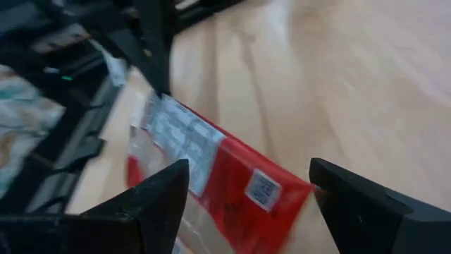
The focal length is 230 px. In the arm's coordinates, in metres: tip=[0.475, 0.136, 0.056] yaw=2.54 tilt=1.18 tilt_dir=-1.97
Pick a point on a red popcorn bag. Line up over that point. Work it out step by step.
Red popcorn bag: at (248, 196)
Going straight down, the gripper lands at: (248, 166)
Offset right in the image ≈ -0.001 m
Offset up in the image ≈ -0.016 m
Image right, in the arm's axes = (cos(yaw), sin(yaw)) = (cos(2.54), sin(2.54)) = (-0.824, 0.566)
Image up, in the arm's axes = (-sin(yaw), cos(yaw)) = (-0.566, -0.824)
Move = offset right × image right + offset up × image up = -0.001 × (-0.824, 0.566) + (-0.016) × (-0.566, -0.824) = (0.010, 0.013) m
Goal = tip + move = (0.475, 0.136) + (0.010, 0.013) = (0.485, 0.149) m
Distance to move = √(0.010² + 0.013²) = 0.016 m
Lined up before the move (within 0.02 m)? 0.016 < 0.02, so yes
